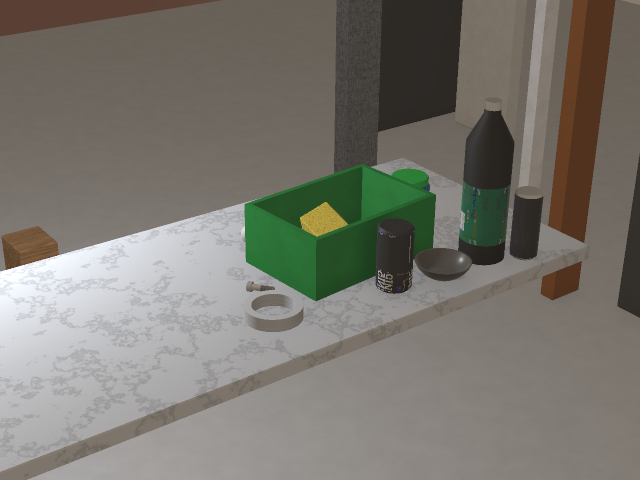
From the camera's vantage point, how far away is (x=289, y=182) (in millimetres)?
4283

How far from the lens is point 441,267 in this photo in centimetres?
203.2

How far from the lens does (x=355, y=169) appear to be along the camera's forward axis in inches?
84.90

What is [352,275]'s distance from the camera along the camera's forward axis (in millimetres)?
1964

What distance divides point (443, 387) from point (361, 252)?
114.8cm

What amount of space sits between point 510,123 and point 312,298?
2930 millimetres

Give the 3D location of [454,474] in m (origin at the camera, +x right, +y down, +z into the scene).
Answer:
(0.329, 0.574, 2.668)

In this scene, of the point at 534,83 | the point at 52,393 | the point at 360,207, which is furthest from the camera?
the point at 534,83

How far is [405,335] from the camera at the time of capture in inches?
128.07

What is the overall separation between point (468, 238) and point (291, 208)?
33.9 centimetres

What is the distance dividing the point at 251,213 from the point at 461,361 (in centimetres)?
131.4

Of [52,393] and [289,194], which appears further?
[289,194]

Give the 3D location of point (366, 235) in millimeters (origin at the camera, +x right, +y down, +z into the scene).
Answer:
(83, -8, 1952)

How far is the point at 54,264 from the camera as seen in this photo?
203.9cm

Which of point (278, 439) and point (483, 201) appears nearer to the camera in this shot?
point (483, 201)

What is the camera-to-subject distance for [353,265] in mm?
1956

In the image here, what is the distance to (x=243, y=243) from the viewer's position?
212.4 centimetres
